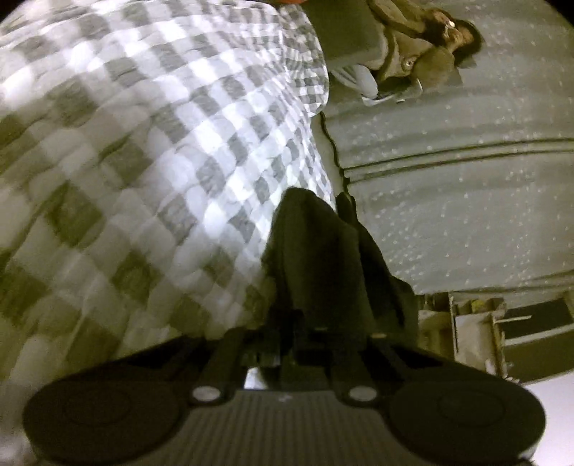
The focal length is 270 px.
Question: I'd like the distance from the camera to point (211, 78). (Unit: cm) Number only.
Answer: 12.1

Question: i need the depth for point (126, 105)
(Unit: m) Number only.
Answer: 0.079

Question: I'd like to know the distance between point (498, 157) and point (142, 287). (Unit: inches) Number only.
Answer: 74.9

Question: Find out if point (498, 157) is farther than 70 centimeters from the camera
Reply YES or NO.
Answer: YES

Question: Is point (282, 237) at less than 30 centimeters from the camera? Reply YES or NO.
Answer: YES

